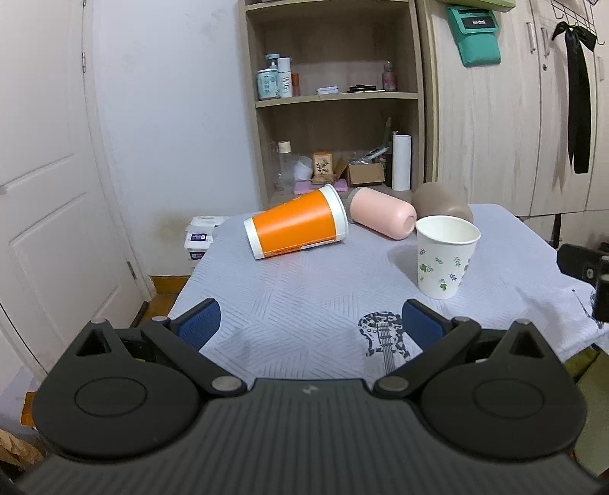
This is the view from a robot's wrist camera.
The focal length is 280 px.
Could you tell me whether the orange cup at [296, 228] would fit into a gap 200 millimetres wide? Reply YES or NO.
YES
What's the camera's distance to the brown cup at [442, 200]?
389 millimetres
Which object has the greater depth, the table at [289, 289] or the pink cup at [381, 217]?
The pink cup
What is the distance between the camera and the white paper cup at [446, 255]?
274 millimetres
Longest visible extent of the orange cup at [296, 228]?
141 millimetres
